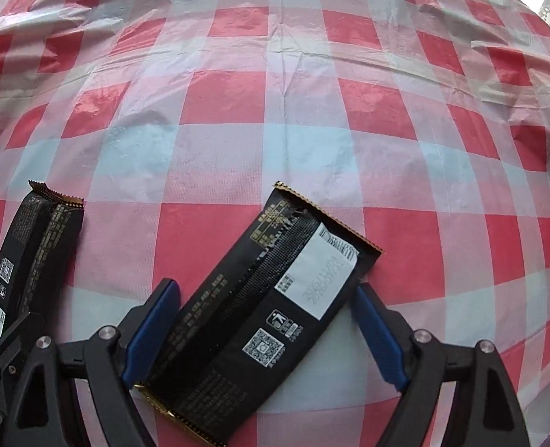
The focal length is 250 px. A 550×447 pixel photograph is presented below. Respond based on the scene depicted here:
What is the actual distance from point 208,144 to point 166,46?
13.4 cm

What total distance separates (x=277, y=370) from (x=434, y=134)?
0.191 metres

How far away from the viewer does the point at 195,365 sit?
93 mm

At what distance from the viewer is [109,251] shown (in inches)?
4.62

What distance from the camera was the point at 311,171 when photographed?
0.456 ft

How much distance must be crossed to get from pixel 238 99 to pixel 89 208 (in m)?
0.121

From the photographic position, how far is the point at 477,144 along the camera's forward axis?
0.528 feet

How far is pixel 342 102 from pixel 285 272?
0.127 meters

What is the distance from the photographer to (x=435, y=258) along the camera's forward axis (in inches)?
5.05

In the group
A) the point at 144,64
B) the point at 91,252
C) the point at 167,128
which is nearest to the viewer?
the point at 91,252

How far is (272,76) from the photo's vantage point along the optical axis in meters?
0.162

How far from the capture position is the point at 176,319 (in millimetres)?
97

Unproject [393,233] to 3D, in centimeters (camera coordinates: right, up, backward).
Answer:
(6.7, -0.6, -13.1)

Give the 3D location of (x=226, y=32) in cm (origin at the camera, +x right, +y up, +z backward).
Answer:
(-4.3, 17.6, -17.7)

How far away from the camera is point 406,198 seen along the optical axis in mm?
138

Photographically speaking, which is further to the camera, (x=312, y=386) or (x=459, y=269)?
(x=459, y=269)

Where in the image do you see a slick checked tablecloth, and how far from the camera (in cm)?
(263, 93), 15.6 cm

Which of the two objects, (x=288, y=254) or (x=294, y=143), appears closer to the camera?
(x=288, y=254)
